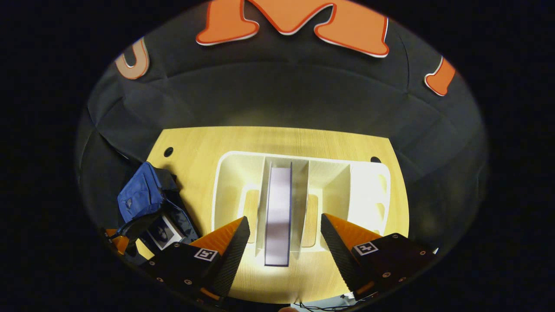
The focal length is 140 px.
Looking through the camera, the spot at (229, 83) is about 11 in away.
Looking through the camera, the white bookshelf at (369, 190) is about 9 in away.
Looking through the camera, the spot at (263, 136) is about 20 in away.
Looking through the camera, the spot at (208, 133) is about 21 in away.
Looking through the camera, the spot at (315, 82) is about 11 in away.
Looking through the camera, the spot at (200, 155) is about 19 in away.
